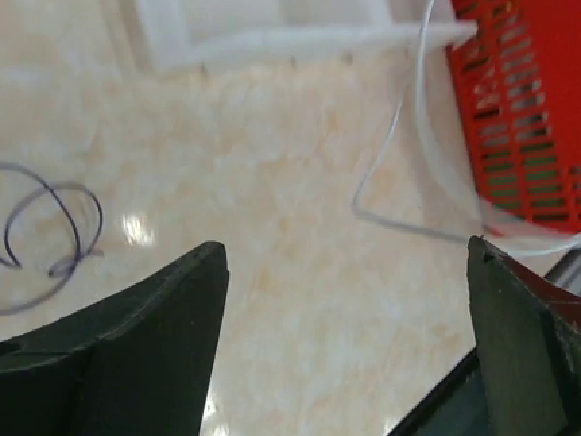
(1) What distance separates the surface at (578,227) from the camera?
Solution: 19.8 inches
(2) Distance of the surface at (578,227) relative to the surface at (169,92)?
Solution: 16.0 inches
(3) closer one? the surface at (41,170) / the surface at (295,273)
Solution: the surface at (41,170)
